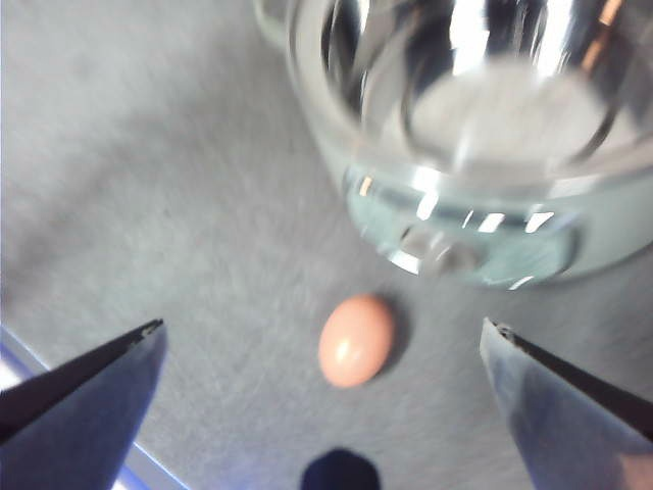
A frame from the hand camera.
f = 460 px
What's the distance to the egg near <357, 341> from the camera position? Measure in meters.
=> 0.273 m
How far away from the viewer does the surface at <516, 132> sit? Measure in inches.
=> 12.4 in
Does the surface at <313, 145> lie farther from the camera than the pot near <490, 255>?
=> yes
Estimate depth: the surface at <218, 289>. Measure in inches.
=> 13.9 in
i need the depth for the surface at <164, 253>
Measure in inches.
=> 14.9 in
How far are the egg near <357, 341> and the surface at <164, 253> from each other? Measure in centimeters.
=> 19.2 cm
